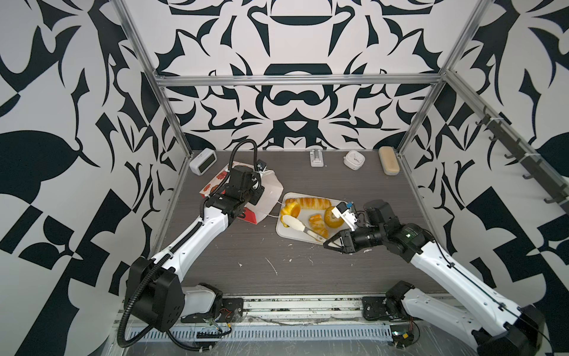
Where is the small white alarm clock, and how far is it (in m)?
(353, 159), 1.150 m
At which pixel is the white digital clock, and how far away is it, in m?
(202, 163), 1.089 m
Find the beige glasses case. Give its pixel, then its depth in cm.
(390, 164), 112.5 cm
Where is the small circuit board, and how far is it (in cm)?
(402, 334), 71.4 cm
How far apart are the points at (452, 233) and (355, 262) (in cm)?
42.2
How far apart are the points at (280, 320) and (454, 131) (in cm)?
96.3
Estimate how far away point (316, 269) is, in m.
0.839
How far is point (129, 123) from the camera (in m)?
0.818
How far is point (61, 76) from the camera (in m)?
0.565
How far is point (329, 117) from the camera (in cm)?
111.1
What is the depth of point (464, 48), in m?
0.842
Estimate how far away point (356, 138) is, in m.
1.228
